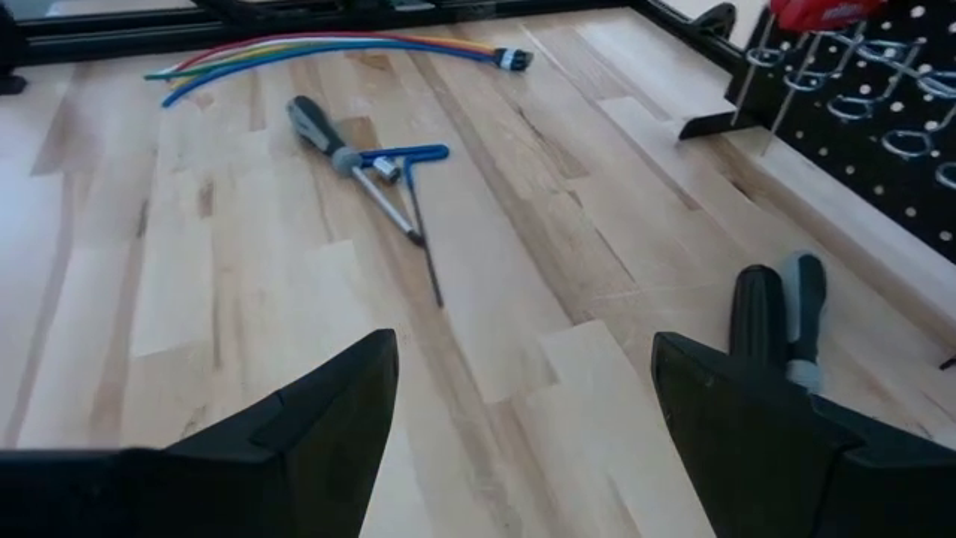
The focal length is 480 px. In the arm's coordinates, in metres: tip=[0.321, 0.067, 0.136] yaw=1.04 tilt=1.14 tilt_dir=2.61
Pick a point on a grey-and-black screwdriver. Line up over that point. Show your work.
Grey-and-black screwdriver: pixel (351, 156)
Where the gripper would land: below the image
Error right in the image ~ -0.116 m
Error up in the image ~ 0.268 m
Image right, in the arm's axes = (cos(yaw), sin(yaw)) = (cos(1.04), sin(1.04)) = (0.506, 0.862)
Image up, in the arm's axes = (-sin(yaw), cos(yaw)) = (-0.862, 0.506)
Move = error right * image right + error up * image up = -0.116 * (0.506, 0.862) + 0.268 * (-0.862, 0.506) = (-0.290, 0.036) m
Goal = tip + move = (0.321, 0.067) + (-0.290, 0.036) = (0.031, 0.103) m
Distance to move = sqrt((-0.290)**2 + 0.036**2) = 0.292 m
Lined up already (within 0.02 m)? 0.292 >= 0.02, so no
